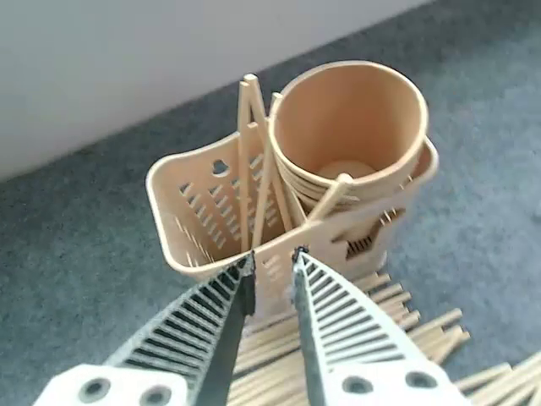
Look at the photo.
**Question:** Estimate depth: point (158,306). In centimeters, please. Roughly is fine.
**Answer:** Approximately 34 cm.

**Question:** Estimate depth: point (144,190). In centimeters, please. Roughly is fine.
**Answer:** Approximately 40 cm.

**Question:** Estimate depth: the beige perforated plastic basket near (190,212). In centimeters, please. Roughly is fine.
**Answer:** Approximately 27 cm.

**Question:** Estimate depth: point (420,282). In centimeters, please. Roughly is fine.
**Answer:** Approximately 32 cm.

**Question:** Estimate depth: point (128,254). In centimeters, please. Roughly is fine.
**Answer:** Approximately 37 cm.

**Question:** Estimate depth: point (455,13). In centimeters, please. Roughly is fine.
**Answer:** Approximately 46 cm.

